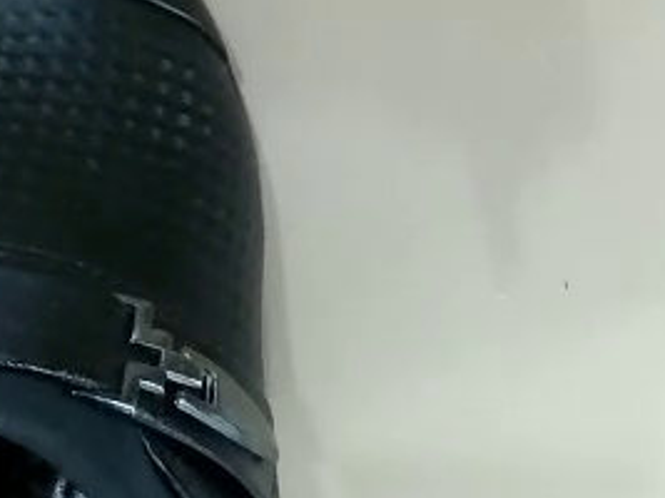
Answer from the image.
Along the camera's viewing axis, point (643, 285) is 22.8 cm out.
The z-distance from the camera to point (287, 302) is 22.6 cm.
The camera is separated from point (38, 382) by 13.3 cm.
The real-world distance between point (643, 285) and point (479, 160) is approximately 5.4 cm.
